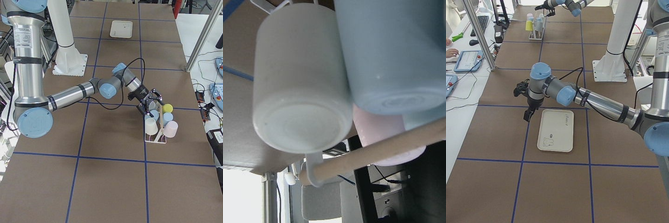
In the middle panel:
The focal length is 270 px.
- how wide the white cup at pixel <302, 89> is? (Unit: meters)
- 0.053 m
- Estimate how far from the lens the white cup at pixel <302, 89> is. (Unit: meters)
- 0.141 m
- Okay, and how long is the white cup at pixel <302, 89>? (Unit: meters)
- 0.095 m
